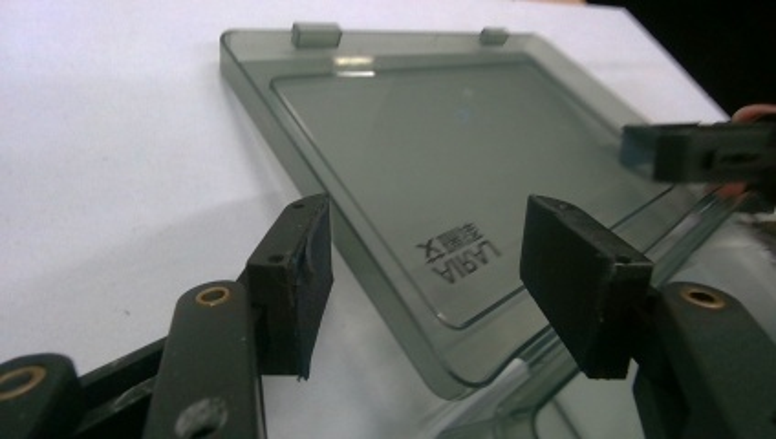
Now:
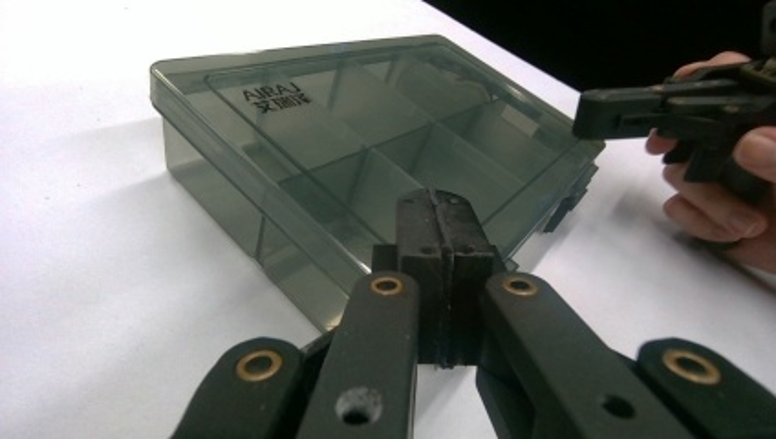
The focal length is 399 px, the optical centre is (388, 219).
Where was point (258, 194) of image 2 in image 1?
moved
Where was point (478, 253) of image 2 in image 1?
on the gripper
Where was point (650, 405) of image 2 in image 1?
on the gripper
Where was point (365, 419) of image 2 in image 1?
on the gripper
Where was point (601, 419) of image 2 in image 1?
on the gripper
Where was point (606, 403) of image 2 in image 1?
on the gripper
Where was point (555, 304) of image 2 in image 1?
on the gripper
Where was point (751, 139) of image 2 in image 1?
out of view
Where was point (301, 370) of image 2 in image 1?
on the gripper
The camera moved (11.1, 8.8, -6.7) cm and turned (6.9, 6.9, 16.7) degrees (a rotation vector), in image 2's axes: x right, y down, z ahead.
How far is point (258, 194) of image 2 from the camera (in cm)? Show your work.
Same point in image 1: it moved, so can't triangulate
Estimated depth ~ 12.3 cm
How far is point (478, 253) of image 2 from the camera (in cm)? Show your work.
Same point in image 1: it moves with the camera, so can't triangulate
Estimated depth ~ 8.0 cm
